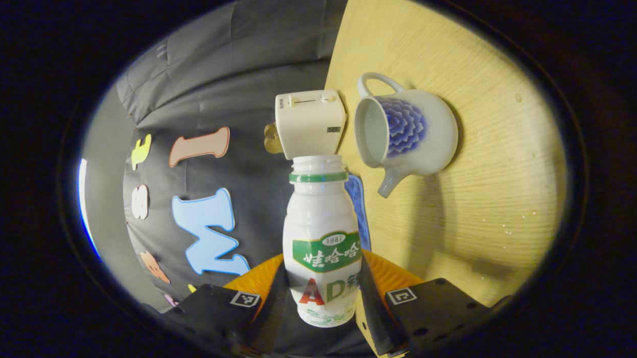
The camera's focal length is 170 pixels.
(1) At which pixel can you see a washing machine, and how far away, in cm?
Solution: I can't find the washing machine in this picture.
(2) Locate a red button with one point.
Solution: The camera can't see the red button from here.
(3) How much distance separates the camera from the white toaster? Reply in plain English.
Solution: 33.1 cm.
